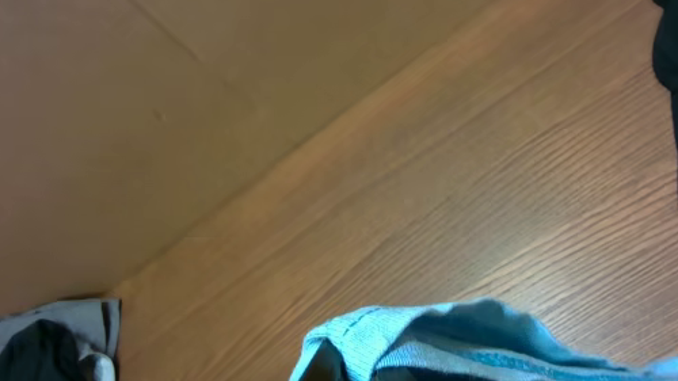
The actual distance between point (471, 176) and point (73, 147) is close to 55 cm.
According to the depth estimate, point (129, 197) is 72 cm from the camera.
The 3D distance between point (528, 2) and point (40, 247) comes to 87 cm.
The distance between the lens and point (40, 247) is 73 cm.
